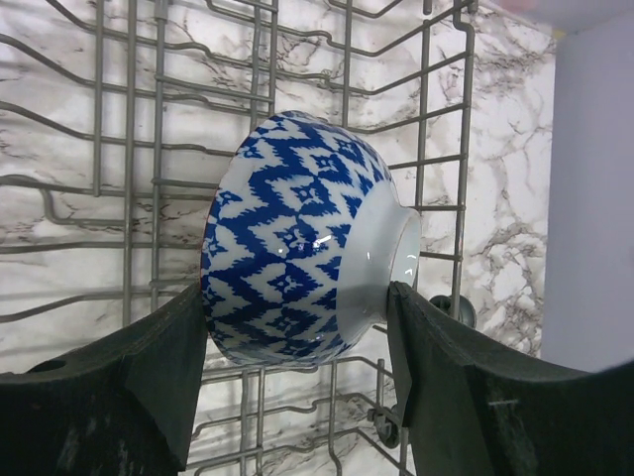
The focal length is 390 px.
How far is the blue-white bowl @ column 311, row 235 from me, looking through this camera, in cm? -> 12.5 centimeters
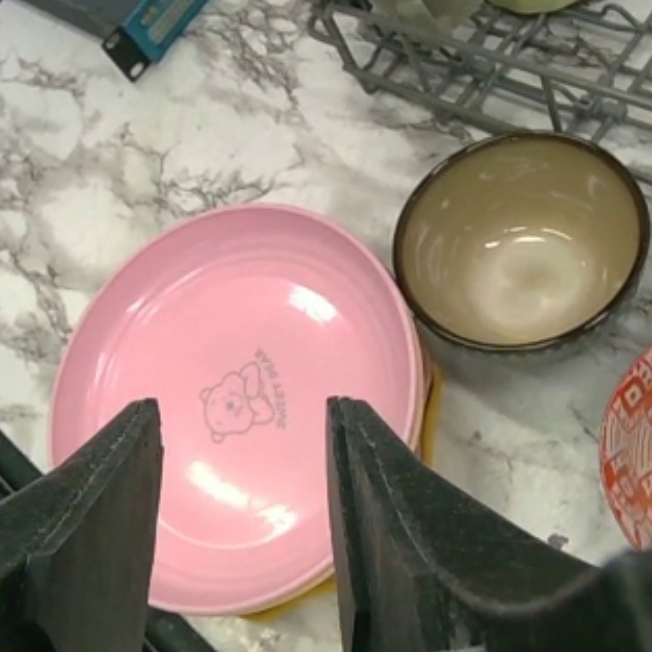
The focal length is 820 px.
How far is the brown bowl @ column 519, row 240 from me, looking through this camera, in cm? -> 41.4 centimeters
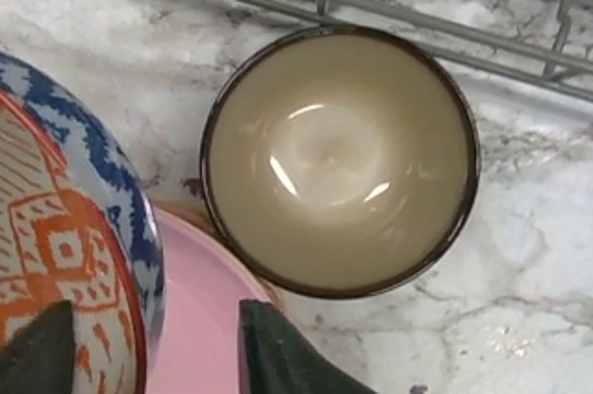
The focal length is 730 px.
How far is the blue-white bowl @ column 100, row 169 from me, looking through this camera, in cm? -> 13.5 centimeters
